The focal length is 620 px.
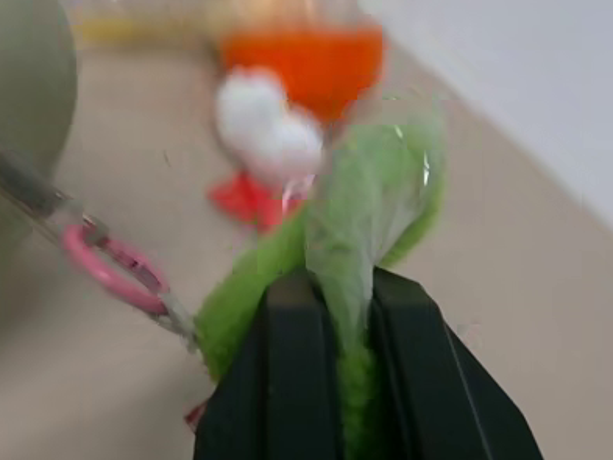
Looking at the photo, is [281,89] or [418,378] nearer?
[418,378]

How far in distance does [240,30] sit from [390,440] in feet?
1.073

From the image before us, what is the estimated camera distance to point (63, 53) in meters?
0.165

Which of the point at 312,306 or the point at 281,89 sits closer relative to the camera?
the point at 312,306

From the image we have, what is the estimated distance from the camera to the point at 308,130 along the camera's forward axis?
33.9 cm

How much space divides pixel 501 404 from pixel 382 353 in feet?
0.045

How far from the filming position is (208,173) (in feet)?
1.181

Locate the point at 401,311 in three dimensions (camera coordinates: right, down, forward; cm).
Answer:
(1.1, 1.0, 7.5)

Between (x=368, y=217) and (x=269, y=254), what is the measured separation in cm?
1.9

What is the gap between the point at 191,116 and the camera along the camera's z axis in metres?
0.388

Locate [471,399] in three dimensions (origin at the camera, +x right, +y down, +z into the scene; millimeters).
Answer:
(17, 18, 67)

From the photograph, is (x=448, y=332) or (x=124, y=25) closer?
(x=448, y=332)

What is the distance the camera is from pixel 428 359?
2.73 inches

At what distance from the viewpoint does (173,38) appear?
0.363m

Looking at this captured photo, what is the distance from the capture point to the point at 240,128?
337 millimetres

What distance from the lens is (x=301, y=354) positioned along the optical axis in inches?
2.66
